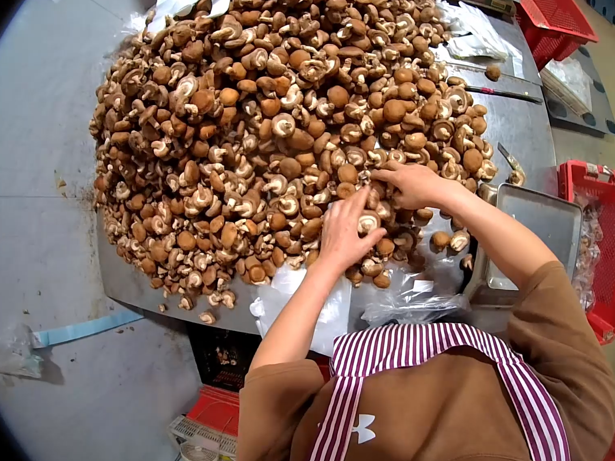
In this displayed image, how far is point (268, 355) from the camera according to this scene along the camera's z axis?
0.361m

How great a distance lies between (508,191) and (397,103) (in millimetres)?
342

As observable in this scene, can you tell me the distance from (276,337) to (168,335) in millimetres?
1368

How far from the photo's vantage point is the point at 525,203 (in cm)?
40.7

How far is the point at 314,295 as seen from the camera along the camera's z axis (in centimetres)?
42.3

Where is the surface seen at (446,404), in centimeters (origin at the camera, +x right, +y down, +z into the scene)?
(13.8, 18.4, 18.1)

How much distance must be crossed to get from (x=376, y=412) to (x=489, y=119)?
722 mm

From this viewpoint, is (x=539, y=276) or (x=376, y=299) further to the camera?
(x=376, y=299)

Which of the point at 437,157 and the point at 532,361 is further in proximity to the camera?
the point at 437,157

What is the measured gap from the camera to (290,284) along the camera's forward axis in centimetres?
61.3

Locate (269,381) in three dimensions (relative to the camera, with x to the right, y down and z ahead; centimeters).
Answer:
(-6.1, 22.0, 31.5)

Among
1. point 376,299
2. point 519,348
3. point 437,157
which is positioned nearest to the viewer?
point 519,348

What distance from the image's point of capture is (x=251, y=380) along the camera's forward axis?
33.1 centimetres

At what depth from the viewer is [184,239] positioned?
0.583 meters

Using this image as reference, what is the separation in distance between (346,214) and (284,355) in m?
0.272

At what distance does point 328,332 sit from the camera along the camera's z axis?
576 millimetres

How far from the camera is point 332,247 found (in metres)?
0.451

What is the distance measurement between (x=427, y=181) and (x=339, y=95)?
0.946ft

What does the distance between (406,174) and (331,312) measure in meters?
0.371

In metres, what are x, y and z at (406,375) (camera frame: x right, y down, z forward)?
(0.115, 0.178, 0.248)

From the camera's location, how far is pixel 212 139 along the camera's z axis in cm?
50.8

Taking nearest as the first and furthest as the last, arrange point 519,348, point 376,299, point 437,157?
1. point 519,348
2. point 437,157
3. point 376,299
